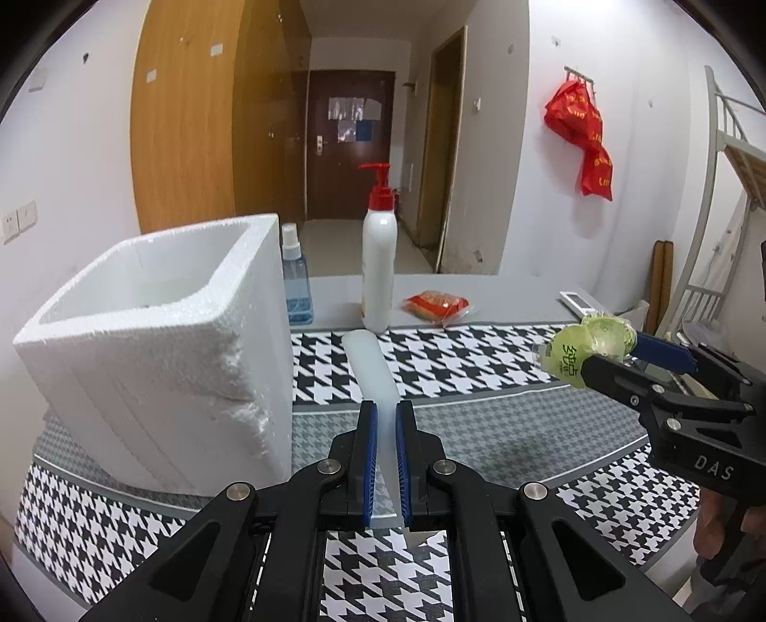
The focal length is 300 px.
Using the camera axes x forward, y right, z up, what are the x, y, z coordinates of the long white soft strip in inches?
(5.4, -0.2, -0.6)

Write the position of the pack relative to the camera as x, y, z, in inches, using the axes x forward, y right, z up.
(5.2, 4.3, -0.4)

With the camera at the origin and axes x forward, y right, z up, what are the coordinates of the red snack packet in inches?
(15.2, 2.8, 1.3)

